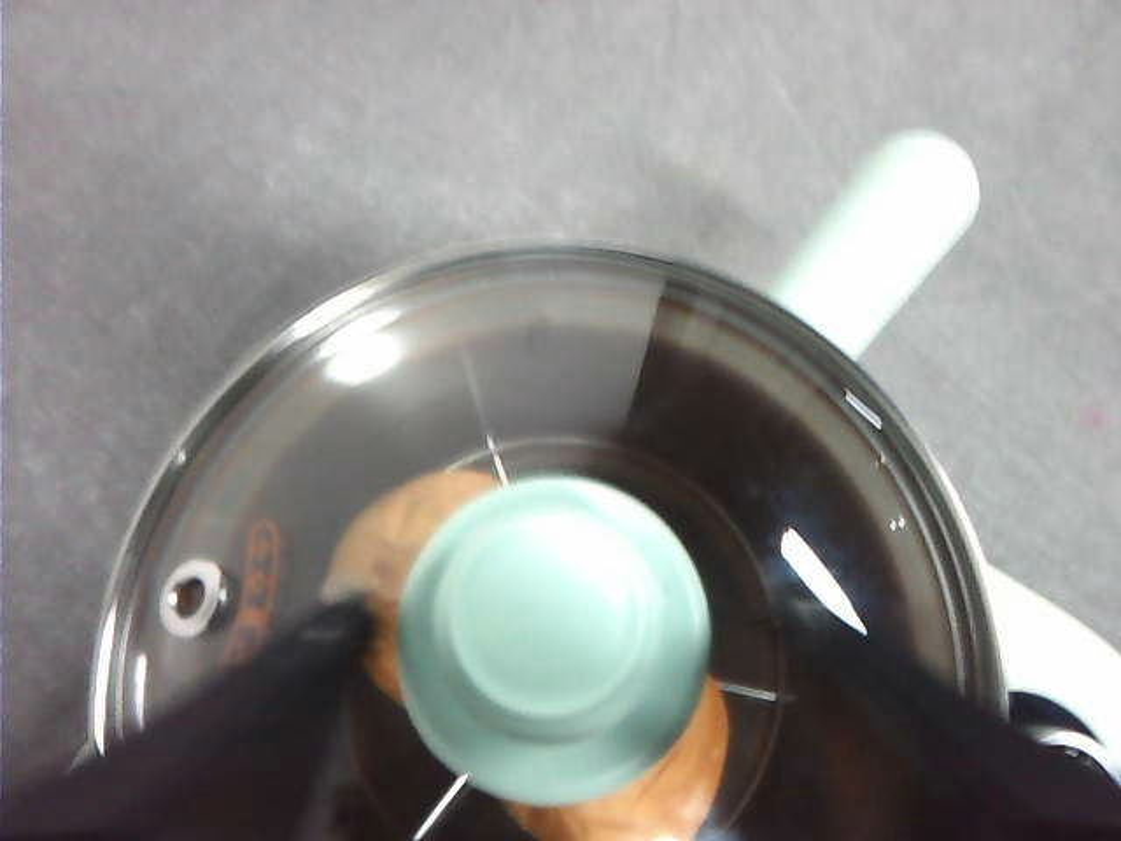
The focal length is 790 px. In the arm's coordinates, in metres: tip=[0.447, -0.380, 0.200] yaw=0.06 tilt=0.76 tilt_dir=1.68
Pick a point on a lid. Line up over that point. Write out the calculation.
Lid: pixel (573, 459)
Spot straight below the gripper: (580, 612)
Error right in the image: about -0.004 m
Error up in the image: about 0.040 m
Image right, in the arm's axes = (cos(yaw), sin(yaw)) = (cos(0.06), sin(0.06)) = (0.998, 0.060)
Image up, in the arm's axes = (-sin(yaw), cos(yaw)) = (-0.060, 0.998)
Move = error right * image right + error up * image up = -0.004 * (0.998, 0.060) + 0.040 * (-0.060, 0.998) = (-0.006, 0.040) m
New position = tip + move = (0.447, -0.380) + (-0.006, 0.040) = (0.441, -0.340) m
Length of the move = sqrt((-0.006)^2 + 0.040^2) = 0.040 m
Already lined up (within 0.02 m)? 0.040 >= 0.02, so no
